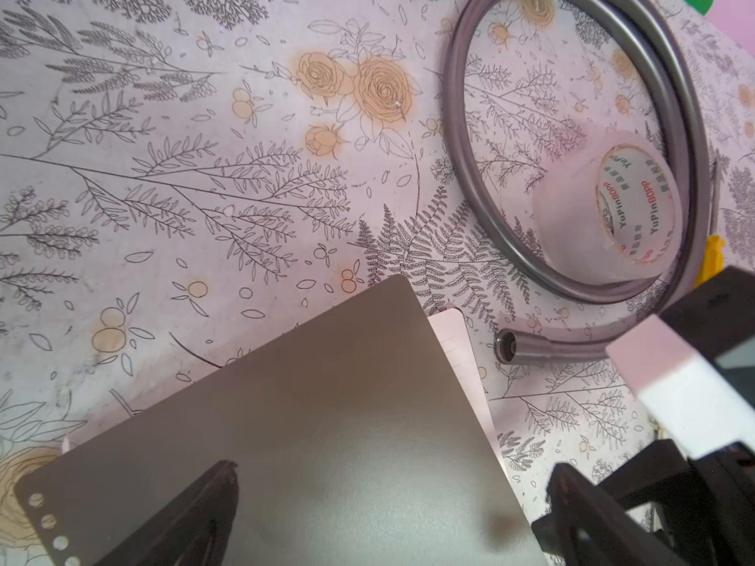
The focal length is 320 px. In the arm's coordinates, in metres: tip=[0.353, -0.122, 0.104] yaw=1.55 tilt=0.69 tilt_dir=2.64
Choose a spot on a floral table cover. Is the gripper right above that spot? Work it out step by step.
Floral table cover: pixel (206, 168)
Spot straight below the gripper: (350, 416)
Gap right in the picture ~ -0.077 m
Gap up in the picture ~ 0.122 m
Picture right, in the arm's axes = (cos(yaw), sin(yaw)) = (cos(1.55), sin(1.55)) = (0.021, 1.000)
Picture up, in the arm's axes = (-sin(yaw), cos(yaw)) = (-1.000, 0.021)
Move = gap right * picture right + gap up * picture up = -0.077 * (0.021, 1.000) + 0.122 * (-1.000, 0.021) = (-0.124, -0.074) m
Goal = tip + move = (0.353, -0.122) + (-0.124, -0.074) = (0.229, -0.196) m
Distance to move = sqrt((-0.124)**2 + (-0.074)**2) = 0.144 m
Lined up (within 0.02 m)? 0.144 >= 0.02, so no
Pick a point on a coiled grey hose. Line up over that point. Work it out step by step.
Coiled grey hose: pixel (631, 20)
Spot straight below the gripper: (350, 416)
Gap right in the picture ~ 0.245 m
Gap up in the picture ~ 0.300 m
Picture right, in the arm's axes = (cos(yaw), sin(yaw)) = (cos(1.55), sin(1.55)) = (0.021, 1.000)
Picture up, in the arm's axes = (-sin(yaw), cos(yaw)) = (-1.000, 0.021)
Move = gap right * picture right + gap up * picture up = 0.245 * (0.021, 1.000) + 0.300 * (-1.000, 0.021) = (-0.295, 0.251) m
Goal = tip + move = (0.353, -0.122) + (-0.295, 0.251) = (0.058, 0.129) m
Distance to move = sqrt((-0.295)**2 + 0.251**2) = 0.387 m
Already lined up (within 0.02 m)? 0.387 >= 0.02, so no
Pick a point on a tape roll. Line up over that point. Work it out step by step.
Tape roll: pixel (590, 244)
Spot straight below the gripper: (350, 416)
Gap right in the picture ~ 0.161 m
Gap up in the picture ~ 0.097 m
Picture right, in the arm's axes = (cos(yaw), sin(yaw)) = (cos(1.55), sin(1.55)) = (0.021, 1.000)
Picture up, in the arm's axes = (-sin(yaw), cos(yaw)) = (-1.000, 0.021)
Move = gap right * picture right + gap up * picture up = 0.161 * (0.021, 1.000) + 0.097 * (-1.000, 0.021) = (-0.094, 0.163) m
Goal = tip + move = (0.353, -0.122) + (-0.094, 0.163) = (0.259, 0.041) m
Distance to move = sqrt((-0.094)**2 + 0.163**2) = 0.188 m
Already lined up (within 0.02 m)? 0.188 >= 0.02, so no
